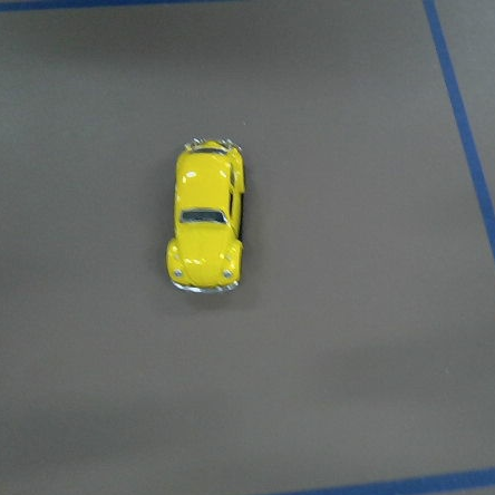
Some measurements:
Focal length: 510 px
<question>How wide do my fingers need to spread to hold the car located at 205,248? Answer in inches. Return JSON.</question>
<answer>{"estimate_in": 1.7}</answer>
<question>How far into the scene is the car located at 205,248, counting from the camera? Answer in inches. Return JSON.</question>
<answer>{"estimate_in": 13.1}</answer>
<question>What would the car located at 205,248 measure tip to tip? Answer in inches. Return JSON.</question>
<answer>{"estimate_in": 4.3}</answer>
